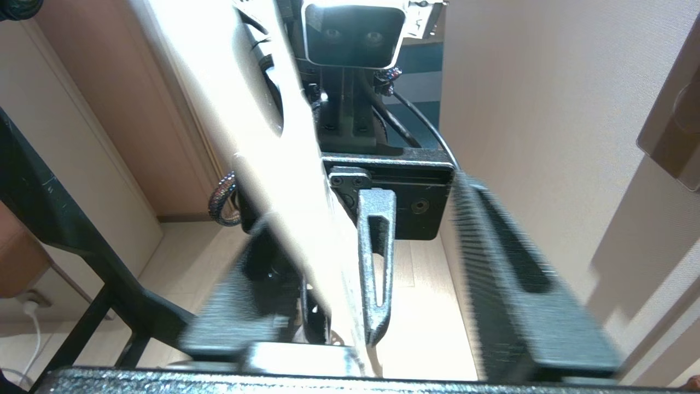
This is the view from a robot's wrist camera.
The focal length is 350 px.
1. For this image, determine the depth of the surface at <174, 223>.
The depth of the surface at <174, 223> is 156.5 cm.
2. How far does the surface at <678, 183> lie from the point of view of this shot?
The distance between the lens and the surface at <678, 183> is 25.2 cm.
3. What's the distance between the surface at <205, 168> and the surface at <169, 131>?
Measured point to point, the surface at <205, 168> and the surface at <169, 131> are 17.7 cm apart.
